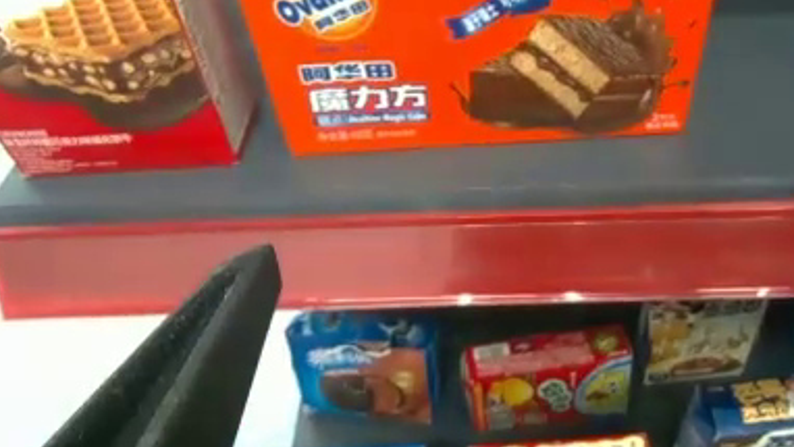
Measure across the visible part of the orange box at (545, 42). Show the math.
Real size ≈ 16.4 cm
Edges: (254, 42), (703, 42)
Size in the image = 703 − 254 = 449 px
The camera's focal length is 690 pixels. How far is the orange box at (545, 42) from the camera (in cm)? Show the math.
Depth = focal length × real size ÷ size in the image = 690 × 16.4 ÷ 449 = 25.2 cm
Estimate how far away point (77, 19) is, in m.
0.236
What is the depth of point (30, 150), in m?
0.276
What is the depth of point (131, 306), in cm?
28.9
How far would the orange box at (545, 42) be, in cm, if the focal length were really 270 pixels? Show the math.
Depth = focal length × real size ÷ size in the image = 270 × 16.4 ÷ 449 = 9.9 cm
